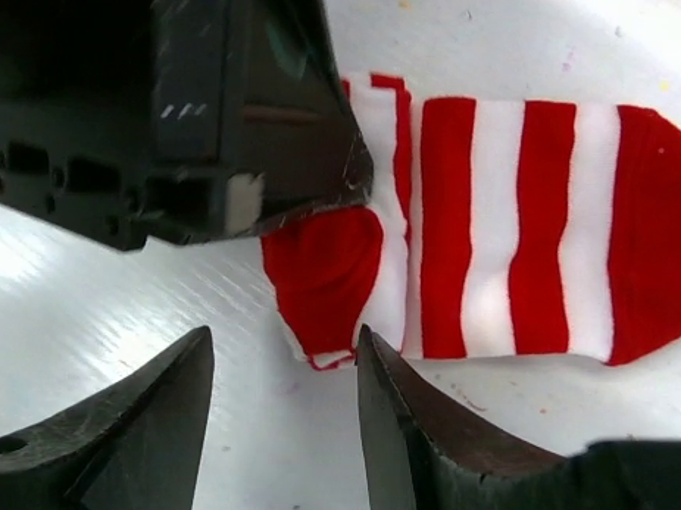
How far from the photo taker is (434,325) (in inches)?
6.85

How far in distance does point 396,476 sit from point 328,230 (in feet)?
0.280

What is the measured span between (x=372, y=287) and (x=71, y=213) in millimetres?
84

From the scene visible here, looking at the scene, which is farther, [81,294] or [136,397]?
[81,294]

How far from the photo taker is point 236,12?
0.081 m

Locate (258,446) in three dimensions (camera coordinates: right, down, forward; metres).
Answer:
(-0.027, 0.062, 0.184)

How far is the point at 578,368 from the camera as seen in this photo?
187 mm

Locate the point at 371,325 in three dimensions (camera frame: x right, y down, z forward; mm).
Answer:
(8, 20, 162)

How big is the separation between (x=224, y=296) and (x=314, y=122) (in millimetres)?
75

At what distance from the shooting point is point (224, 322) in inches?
7.45

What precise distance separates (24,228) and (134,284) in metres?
0.044

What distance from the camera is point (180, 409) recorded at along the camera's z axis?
11.2 centimetres

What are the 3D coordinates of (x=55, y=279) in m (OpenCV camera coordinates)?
(-0.098, 0.008, 0.191)

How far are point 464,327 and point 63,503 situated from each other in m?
0.135

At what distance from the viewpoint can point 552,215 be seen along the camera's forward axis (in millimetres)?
180

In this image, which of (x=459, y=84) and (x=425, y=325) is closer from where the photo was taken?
(x=425, y=325)

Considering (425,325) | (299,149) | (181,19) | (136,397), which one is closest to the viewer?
(181,19)

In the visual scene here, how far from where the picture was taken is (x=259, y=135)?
0.387 ft

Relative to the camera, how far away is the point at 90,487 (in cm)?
6.6

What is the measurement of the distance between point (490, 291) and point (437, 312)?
0.060 feet

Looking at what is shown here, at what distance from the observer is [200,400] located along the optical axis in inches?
5.26

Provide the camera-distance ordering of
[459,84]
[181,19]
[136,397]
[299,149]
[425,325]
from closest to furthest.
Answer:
[181,19] → [136,397] → [299,149] → [425,325] → [459,84]

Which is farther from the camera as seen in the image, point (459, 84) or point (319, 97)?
point (459, 84)
